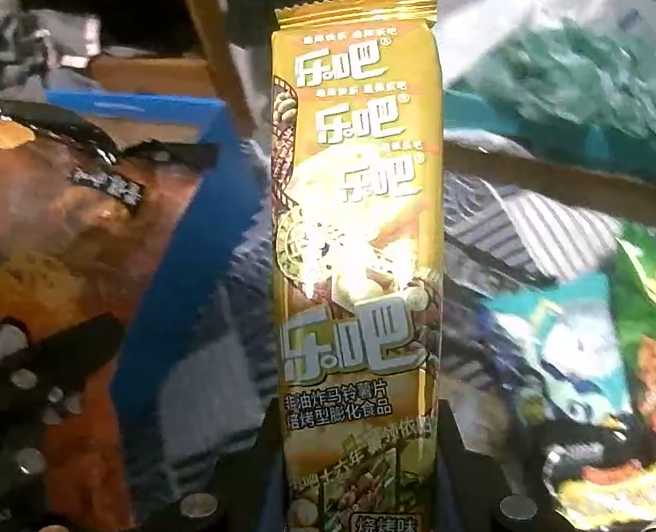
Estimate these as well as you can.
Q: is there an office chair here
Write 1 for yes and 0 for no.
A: 0
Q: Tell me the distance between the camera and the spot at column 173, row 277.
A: About 31.5 cm
